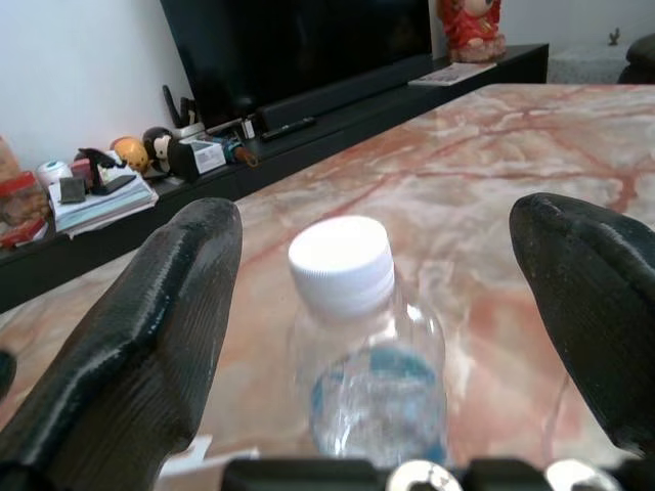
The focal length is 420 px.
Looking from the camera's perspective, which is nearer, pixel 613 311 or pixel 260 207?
pixel 613 311

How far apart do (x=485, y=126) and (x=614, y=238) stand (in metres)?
0.535

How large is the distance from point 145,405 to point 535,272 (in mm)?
81

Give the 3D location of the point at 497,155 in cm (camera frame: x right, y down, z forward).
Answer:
(19.6, -9.3, 46.3)

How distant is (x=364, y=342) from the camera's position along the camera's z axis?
0.384 feet

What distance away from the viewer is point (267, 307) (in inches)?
12.20

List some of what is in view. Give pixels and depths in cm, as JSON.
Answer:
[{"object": "plastic bottle", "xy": [365, 347], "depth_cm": 11.8}]

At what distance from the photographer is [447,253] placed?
32.1cm

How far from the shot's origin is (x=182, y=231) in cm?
7.5

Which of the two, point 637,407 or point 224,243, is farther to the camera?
point 224,243

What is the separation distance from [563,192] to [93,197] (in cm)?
102.9

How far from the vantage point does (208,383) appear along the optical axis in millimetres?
76

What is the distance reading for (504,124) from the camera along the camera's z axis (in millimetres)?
546

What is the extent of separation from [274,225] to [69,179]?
83.5 centimetres

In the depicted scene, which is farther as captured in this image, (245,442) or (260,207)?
(260,207)

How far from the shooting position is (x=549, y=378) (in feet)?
0.681

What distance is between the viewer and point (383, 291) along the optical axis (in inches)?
4.51

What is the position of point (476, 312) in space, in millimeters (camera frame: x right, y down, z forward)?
(97, 46, 260)
